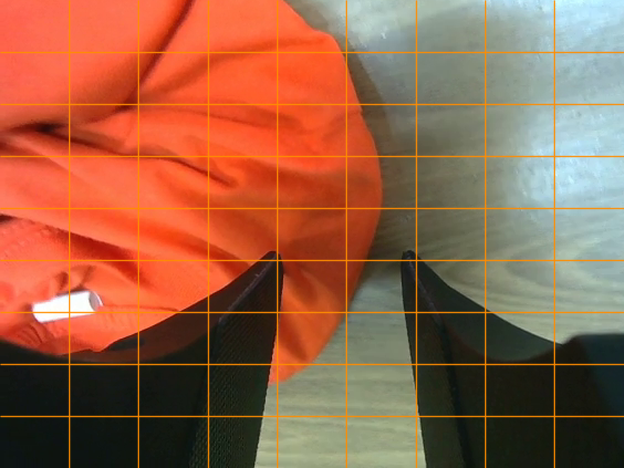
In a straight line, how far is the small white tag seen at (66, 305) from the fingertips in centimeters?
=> around 13.2 cm
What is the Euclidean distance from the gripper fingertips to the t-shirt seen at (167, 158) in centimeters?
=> around 6.7 cm
